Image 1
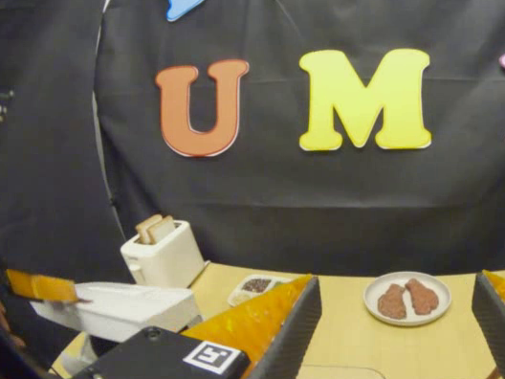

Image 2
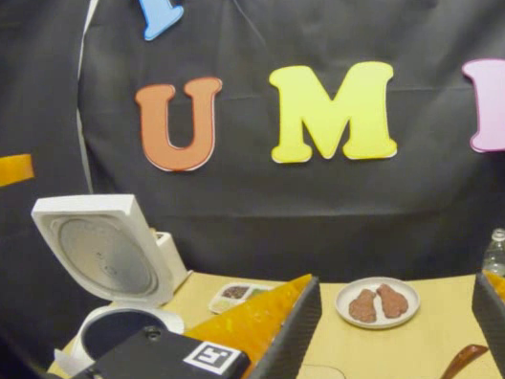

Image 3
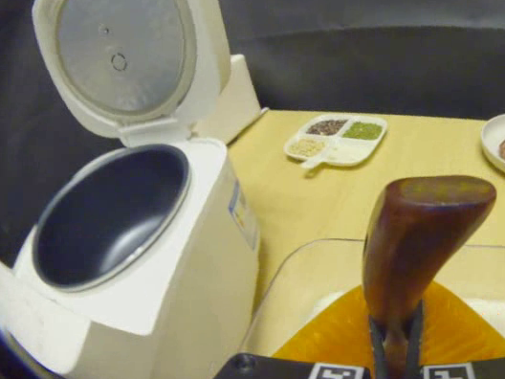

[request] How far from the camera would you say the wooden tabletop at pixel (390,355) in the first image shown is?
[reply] Around 47.1 centimeters.
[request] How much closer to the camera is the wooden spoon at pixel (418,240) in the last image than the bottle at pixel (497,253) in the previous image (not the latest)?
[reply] 39.5 centimeters.
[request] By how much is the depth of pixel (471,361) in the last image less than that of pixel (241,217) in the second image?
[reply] 89.9 centimeters.
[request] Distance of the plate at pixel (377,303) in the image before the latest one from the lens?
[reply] Around 65.8 centimeters.
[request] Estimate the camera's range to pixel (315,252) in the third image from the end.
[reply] Around 88.9 centimeters.
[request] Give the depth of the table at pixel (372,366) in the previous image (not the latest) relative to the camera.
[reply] Around 47.7 centimeters.
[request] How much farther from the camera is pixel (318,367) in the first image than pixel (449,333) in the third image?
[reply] 41.2 centimeters.
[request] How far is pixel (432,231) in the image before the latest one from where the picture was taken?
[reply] Around 76.5 centimeters.
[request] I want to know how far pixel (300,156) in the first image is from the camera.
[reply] Around 84.0 centimeters.
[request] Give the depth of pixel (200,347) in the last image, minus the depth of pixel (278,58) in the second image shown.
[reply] -64.8 centimeters.
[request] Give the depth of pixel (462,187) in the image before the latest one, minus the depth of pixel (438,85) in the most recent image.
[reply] 17.9 centimeters.
